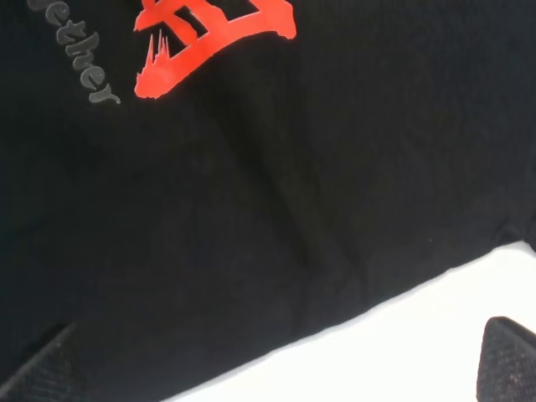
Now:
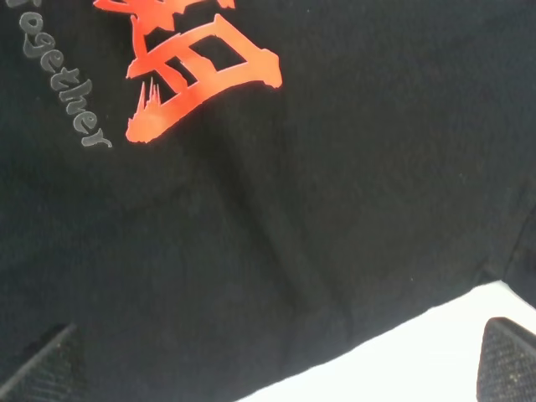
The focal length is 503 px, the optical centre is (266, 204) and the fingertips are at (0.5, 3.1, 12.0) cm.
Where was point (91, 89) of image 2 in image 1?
[98, 42]
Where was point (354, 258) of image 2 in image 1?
[370, 220]
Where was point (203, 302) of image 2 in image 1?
[213, 264]
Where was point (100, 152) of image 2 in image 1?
[108, 109]
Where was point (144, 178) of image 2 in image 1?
[153, 136]
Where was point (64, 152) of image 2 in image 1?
[70, 109]
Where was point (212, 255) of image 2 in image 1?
[222, 216]
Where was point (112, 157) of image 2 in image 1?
[120, 114]
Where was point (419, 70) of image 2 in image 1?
[441, 20]
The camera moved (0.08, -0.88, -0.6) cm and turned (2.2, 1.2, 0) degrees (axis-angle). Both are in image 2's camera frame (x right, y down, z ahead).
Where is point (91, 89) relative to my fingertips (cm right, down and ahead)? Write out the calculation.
In image 1: (98, 42)
Lens distortion: small
With the camera's turn undone = (98, 42) rotated by (-2.2, -1.2, 0) degrees = (88, 62)
Disparity in y = 62 - 89 = -27 px
Pixels from centre = 62 - 204 = -142 px
Depth = (focal length * move down - pixels from centre * move ahead) / disparity = (503 * (-0.88) - (-142) * (-0.6)) / (-27) = (-442.64 - 85.2) / (-27) = -527.84 / (-27) = 19.5 cm
Right of the camera = (x - centre x) * depth / focal length = (91 - 266) * 19.5 / 503 = -6.8 cm
Down from the camera = (y - centre y) * depth / focal length = (89 - 204) * 19.5 / 503 = -4.5 cm
Offset = (right, down, depth) - fingertips = (-6.8, -4.5, 19.5) - (0.5, 3.1, 12.0) = (-7.3, -7.6, 7.5) cm
Would closing now pinch that exact spot? no
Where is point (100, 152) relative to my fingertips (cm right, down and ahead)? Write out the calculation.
In image 1: (108, 109)
Lens distortion: small
With the camera's turn undone = (108, 109) rotated by (-2.2, -1.2, 0) degrees = (97, 128)
Disparity in y = 128 - 152 = -24 px
Pixels from centre = 128 - 204 = -76 px
Depth = (focal length * move down - pixels from centre * move ahead) / disparity = (503 * (-0.88) - (-76) * (-0.6)) / (-24) = (-442.64 - 45.6) / (-24) = -488.24 / (-24) = 20.3 cm
Right of the camera = (x - centre x) * depth / focal length = (100 - 266) * 20.3 / 503 = -6.7 cm
Down from the camera = (y - centre y) * depth / focal length = (152 - 204) * 20.3 / 503 = -2.1 cm
Offset = (right, down, depth) - fingertips = (-6.7, -2.1, 20.3) - (0.5, 3.1, 12.0) = (-7.2, -5.2, 8.3) cm
Would closing now pinch that exact spot? no
